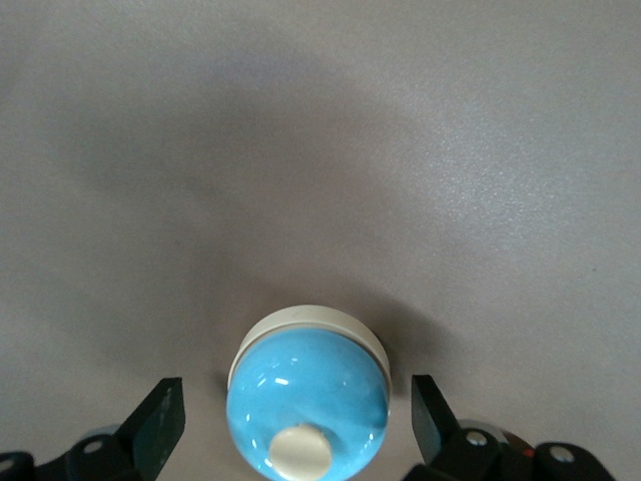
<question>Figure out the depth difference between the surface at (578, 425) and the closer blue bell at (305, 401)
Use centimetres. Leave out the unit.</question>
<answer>3.6</answer>
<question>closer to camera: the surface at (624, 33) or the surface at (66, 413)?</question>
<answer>surface at (624, 33)</answer>
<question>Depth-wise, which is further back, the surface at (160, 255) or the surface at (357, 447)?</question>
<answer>surface at (160, 255)</answer>
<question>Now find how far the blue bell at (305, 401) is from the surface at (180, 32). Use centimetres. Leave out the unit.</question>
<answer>12.9</answer>
